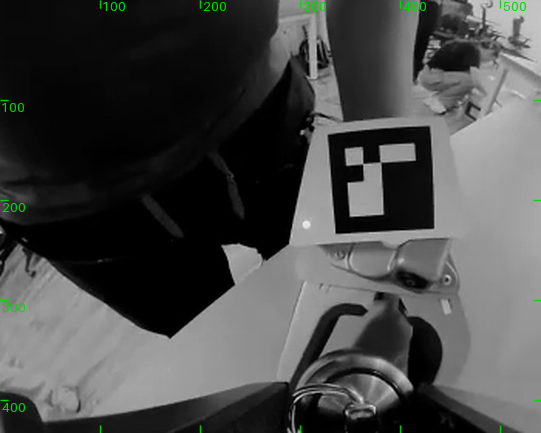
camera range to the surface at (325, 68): 273.9 centimetres
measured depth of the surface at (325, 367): 9.0 centimetres
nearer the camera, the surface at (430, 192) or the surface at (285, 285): the surface at (430, 192)
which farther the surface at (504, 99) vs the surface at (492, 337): the surface at (504, 99)
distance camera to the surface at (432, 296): 10.3 centimetres
